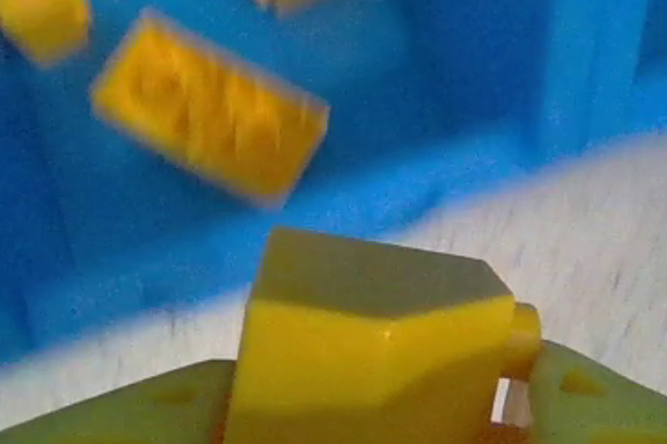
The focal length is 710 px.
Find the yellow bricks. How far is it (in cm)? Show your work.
Pixel: (209, 103)
Endpoints: (110, 61), (308, 164)
Size in the image = sqrt((308 - 110)**2 + (164 - 61)**2) = 223 px
Actual size ~ 6.9 cm
Depth = focal length * actual size / size in the image = 710 * 6.9 / 223 = 22.0 cm
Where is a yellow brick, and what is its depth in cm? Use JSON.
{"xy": [355, 391], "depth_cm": 6.9}
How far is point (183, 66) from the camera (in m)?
0.220
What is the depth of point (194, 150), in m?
0.209
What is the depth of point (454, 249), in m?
0.230
